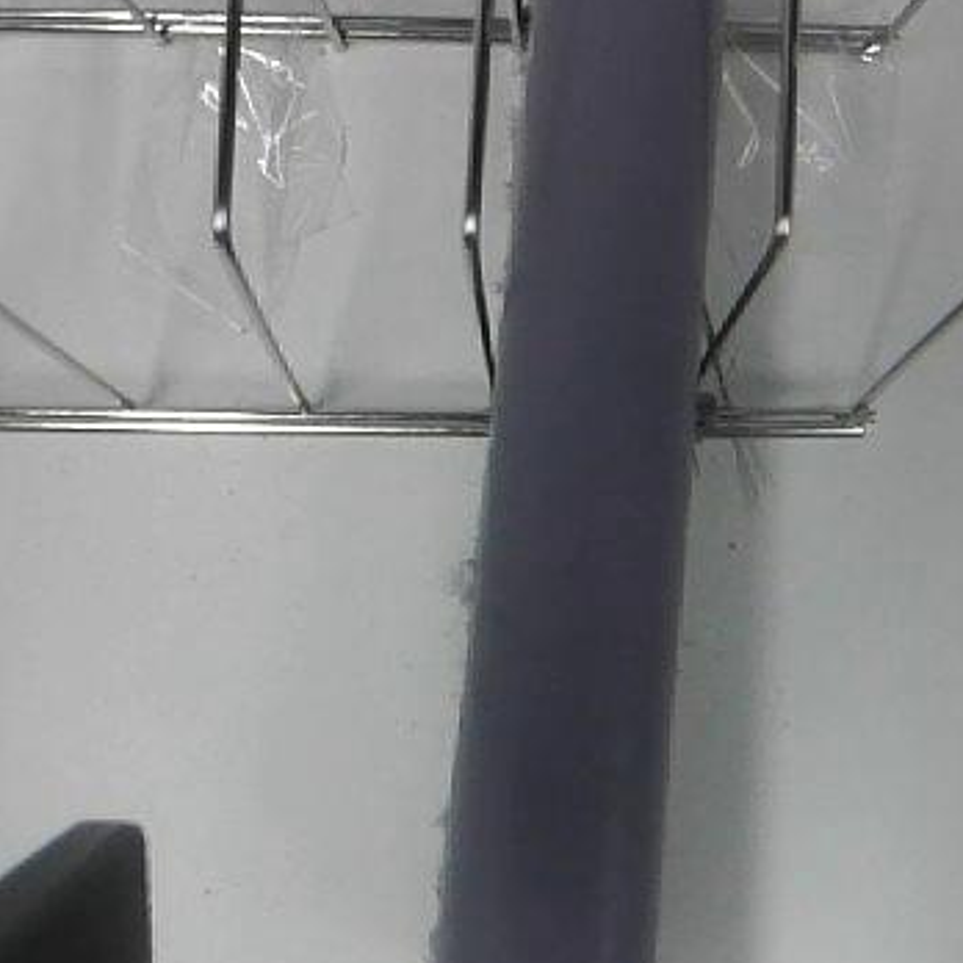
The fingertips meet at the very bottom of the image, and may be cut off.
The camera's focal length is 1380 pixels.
[request] how far do I still have to push forward to be even with the brush handle located at (574,635)
Use a full sentence.
[reply] The approach depth from the fingertips to the brush handle located at (574,635) is about 6 cm.
